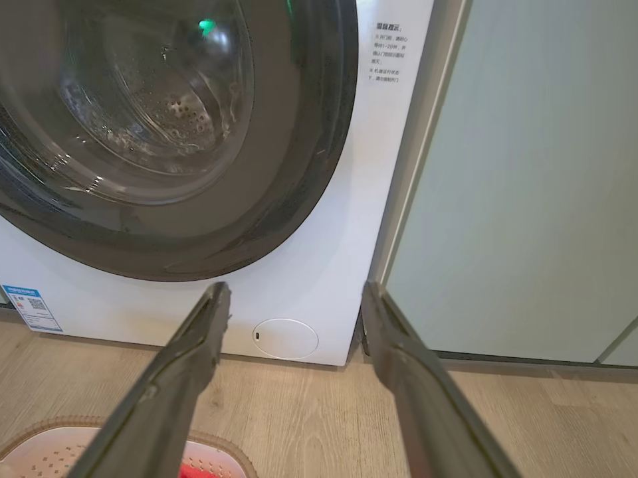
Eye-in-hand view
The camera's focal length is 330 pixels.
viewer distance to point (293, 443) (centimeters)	51
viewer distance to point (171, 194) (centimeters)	39
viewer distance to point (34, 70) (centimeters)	33
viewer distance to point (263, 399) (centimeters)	55
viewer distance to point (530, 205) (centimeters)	42
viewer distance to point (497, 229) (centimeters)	44
